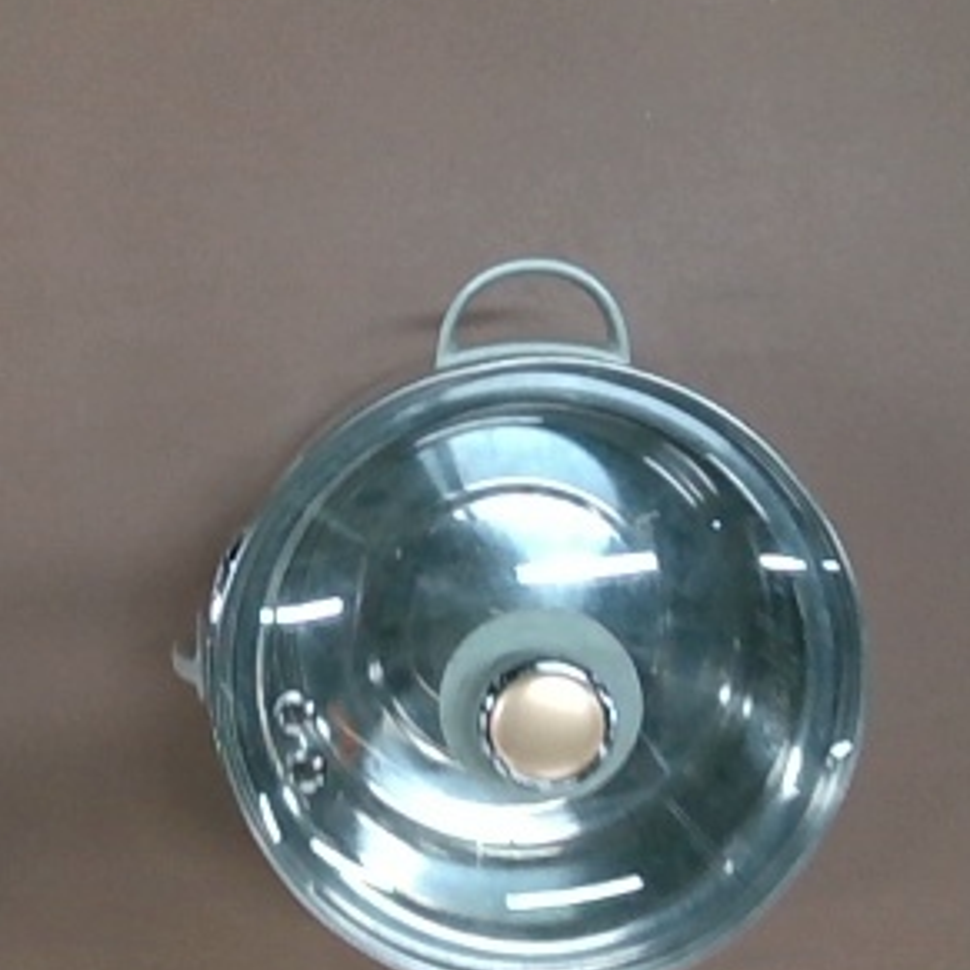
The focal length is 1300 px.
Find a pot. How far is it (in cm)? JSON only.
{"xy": [538, 718], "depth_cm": 42.3}
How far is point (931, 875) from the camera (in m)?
0.60
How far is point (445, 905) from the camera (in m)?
0.51
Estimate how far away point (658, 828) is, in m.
0.53
